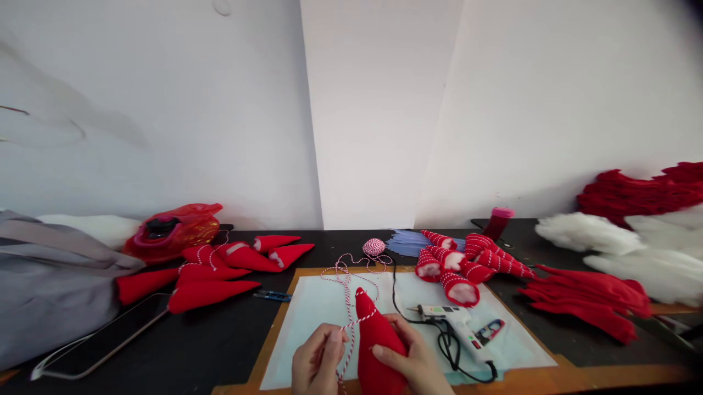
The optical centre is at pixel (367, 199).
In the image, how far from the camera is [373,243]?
2.005 feet

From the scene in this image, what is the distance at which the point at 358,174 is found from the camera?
825 millimetres

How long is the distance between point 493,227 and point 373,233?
53.0 centimetres

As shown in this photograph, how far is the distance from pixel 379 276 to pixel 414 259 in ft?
0.534

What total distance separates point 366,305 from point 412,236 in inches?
20.41

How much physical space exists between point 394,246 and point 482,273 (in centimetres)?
29.2

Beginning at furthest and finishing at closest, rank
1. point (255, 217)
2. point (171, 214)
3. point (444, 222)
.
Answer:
point (444, 222)
point (255, 217)
point (171, 214)

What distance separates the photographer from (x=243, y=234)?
1102mm

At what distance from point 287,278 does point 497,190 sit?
3.596ft

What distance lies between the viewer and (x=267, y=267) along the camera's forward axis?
1.732ft

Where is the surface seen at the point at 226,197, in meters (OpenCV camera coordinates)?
(-0.664, -0.015, 0.807)

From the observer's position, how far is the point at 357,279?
51.3cm

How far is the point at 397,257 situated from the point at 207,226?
75.2 cm

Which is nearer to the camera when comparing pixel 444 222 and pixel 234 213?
pixel 234 213

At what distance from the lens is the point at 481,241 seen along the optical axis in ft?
2.112

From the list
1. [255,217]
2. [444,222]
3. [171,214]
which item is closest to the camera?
[171,214]

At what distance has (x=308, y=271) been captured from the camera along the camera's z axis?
1.762 feet

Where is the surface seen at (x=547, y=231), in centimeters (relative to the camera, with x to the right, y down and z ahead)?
(77.8, 18.1, 74.0)

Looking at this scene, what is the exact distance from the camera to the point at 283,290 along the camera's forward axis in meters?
0.471

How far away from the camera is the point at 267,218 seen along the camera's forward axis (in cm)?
81.6

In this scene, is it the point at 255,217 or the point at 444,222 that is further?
the point at 444,222

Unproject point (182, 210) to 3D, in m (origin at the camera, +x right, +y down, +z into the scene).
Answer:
(-0.714, 0.055, 0.664)
